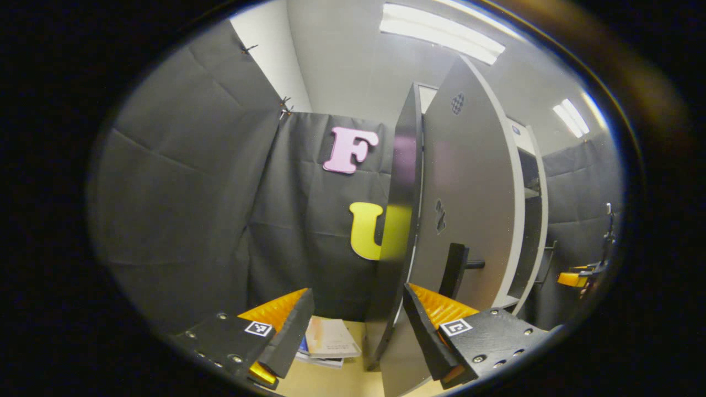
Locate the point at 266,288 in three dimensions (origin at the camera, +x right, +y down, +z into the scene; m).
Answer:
(-0.596, 0.677, 0.946)

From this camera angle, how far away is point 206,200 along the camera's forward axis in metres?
0.66

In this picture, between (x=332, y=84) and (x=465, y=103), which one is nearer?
(x=465, y=103)

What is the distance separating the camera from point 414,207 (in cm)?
44.8

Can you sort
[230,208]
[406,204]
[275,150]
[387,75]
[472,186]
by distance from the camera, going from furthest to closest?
[387,75], [275,150], [230,208], [406,204], [472,186]

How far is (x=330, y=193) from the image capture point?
118.0 cm

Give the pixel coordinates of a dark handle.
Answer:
(455, 271)

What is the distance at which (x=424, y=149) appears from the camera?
480 millimetres

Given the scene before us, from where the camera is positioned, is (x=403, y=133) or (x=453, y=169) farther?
(x=403, y=133)

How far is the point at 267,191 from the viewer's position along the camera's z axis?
3.644 ft

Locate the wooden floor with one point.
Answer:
(325,380)

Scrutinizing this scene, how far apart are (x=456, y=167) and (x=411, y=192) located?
0.657ft

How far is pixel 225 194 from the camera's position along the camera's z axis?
80.1 centimetres

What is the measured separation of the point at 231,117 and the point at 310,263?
44.98 inches

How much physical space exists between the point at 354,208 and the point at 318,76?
2692 millimetres

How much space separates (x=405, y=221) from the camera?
495 millimetres

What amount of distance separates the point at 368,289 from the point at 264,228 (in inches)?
32.57

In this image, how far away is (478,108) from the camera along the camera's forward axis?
19.5 centimetres

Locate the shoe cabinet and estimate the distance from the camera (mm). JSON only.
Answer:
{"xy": [410, 219], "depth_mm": 448}

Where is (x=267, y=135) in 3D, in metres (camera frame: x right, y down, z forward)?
(-0.652, -0.555, 1.136)
